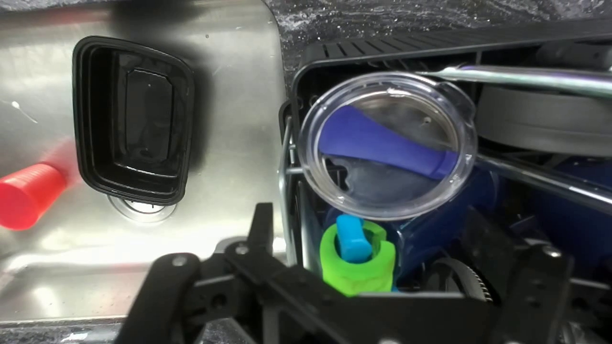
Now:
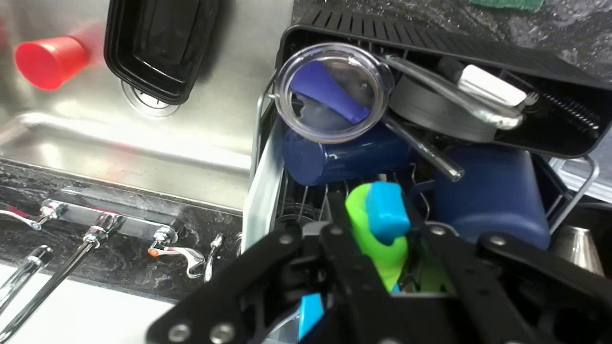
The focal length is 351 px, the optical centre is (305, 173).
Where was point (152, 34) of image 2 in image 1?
[129, 135]
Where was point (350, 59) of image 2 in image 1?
[390, 91]
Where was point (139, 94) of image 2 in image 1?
[131, 203]
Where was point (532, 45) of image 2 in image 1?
[587, 16]
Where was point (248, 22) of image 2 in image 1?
[231, 92]
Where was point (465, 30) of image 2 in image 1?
[499, 23]
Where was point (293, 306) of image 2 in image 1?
on the gripper
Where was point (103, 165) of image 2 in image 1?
[106, 296]
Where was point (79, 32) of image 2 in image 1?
[50, 156]
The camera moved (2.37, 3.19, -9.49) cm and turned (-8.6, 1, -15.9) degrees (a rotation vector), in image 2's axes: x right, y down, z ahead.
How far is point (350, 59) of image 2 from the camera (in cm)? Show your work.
In image 1: (390, 91)
Lens distortion: small
Without the rotation = (390, 91) rotated by (8.6, -1, 15.9) degrees = (414, 61)
Disparity in x = 414 - 350 = 64 px
Pixels from centre = 414 - 305 = 109 px
Depth = (focal length * move right - pixels from centre * move ahead) / disparity = (351 * 2.37 - 109 * (-9.49)) / 64 = (831.87 - (-1034.41)) / 64 = 1866.28 / 64 = 29.2 cm
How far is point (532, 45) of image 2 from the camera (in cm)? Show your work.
In image 1: (587, 16)
Lens distortion: small
Without the rotation = (587, 16) rotated by (8.6, -1, 15.9) degrees = (636, 42)
Disparity in x = 636 - 532 = 104 px
Pixels from centre = 636 - 305 = 331 px
Depth = (focal length * move right - pixels from centre * move ahead) / disparity = (351 * 2.37 - 331 * (-9.49)) / 104 = (831.87 - (-3141.19)) / 104 = 3973.06 / 104 = 38.2 cm
